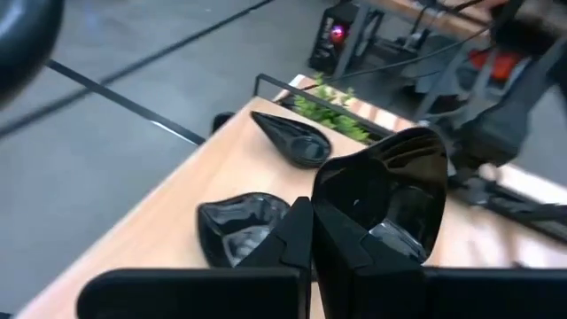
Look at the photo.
**Question:** how far the spot at (550, 133) from the square black mini plate near (389, 199)
A) 325 cm
B) 509 cm
**Answer:** A

**Question:** From the camera's point of view, which is nearer: the square black mini plate near (389, 199) or the spot at (54, 178)?
A) the spot at (54, 178)
B) the square black mini plate near (389, 199)
**Answer:** B

**Question:** Say the depth of the spot at (287, 41).
A) 429 cm
B) 1030 cm
C) 665 cm
D) 277 cm
**Answer:** D

**Question:** The spot at (497, 120) or the spot at (381, 88), which one's closer?
A) the spot at (497, 120)
B) the spot at (381, 88)
**Answer:** A

**Question:** depth of the spot at (195, 72)
A) 213 cm
B) 430 cm
**Answer:** A

